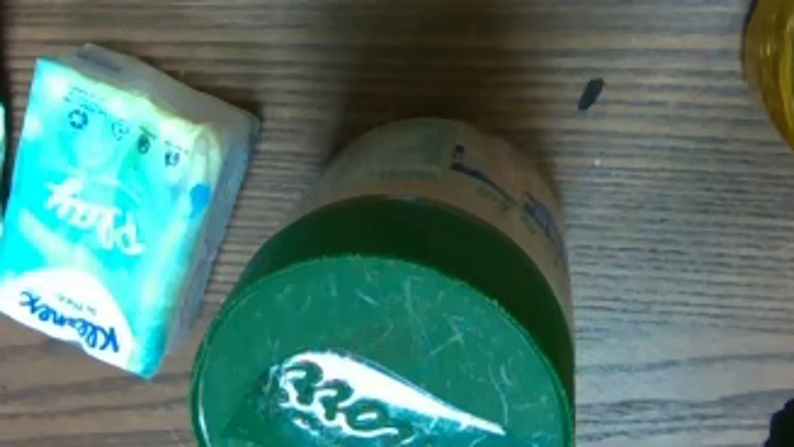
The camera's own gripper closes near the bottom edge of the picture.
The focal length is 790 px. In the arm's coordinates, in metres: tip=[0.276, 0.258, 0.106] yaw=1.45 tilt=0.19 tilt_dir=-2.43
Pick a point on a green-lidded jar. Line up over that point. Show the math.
Green-lidded jar: pixel (384, 416)
Where the gripper would land: (417, 319)
Gap right in the image ≈ -0.005 m
Gap up in the image ≈ -0.018 m
Image right, in the arm's axes = (cos(yaw), sin(yaw)) = (cos(1.45), sin(1.45)) = (0.121, 0.993)
Image up, in the arm's axes = (-sin(yaw), cos(yaw)) = (-0.993, 0.121)
Move = gap right × image right + gap up × image up = -0.005 × (0.121, 0.993) + (-0.018) × (-0.993, 0.121) = (0.017, -0.007) m
Target = tip + move = (0.276, 0.258) + (0.017, -0.007) = (0.293, 0.251) m
Length of the move = √(0.017² + (-0.007)²) = 0.018 m
Lined up already (within 0.02 m)? 0.018 < 0.02, so yes
